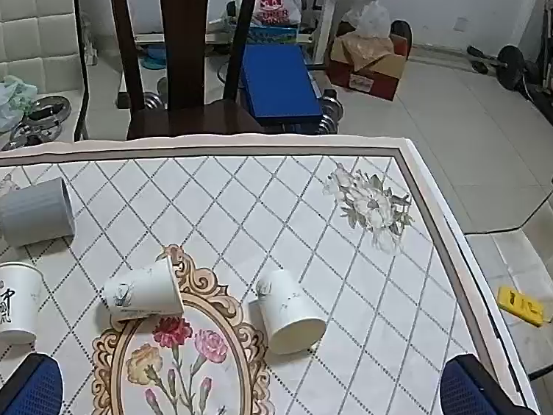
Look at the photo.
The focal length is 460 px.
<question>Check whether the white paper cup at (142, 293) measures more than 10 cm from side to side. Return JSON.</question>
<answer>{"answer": false}</answer>
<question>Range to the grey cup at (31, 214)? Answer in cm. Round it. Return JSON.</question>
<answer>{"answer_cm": 57}</answer>
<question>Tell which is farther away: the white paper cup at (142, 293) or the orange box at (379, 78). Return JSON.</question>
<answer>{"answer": "orange box"}</answer>
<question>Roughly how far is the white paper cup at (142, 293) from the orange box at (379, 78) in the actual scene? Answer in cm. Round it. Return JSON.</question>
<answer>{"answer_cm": 203}</answer>
